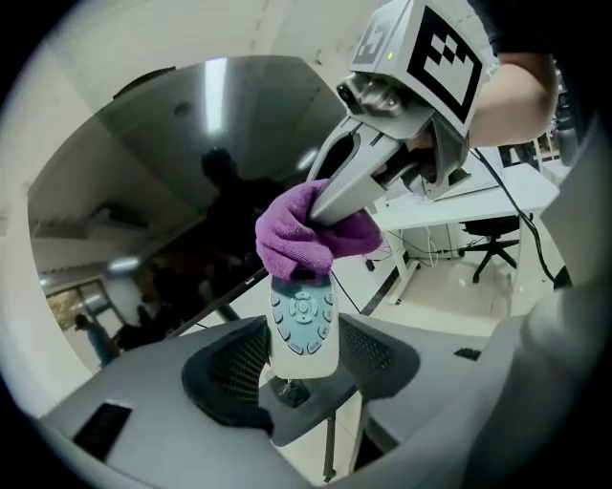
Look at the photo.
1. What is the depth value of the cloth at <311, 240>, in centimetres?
9.8 centimetres
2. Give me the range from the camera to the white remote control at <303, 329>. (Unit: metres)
0.099 metres
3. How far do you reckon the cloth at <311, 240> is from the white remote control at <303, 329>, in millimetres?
68 millimetres
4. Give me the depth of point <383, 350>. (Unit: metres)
0.061 metres
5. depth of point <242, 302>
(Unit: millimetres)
755 millimetres
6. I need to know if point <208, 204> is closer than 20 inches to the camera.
yes
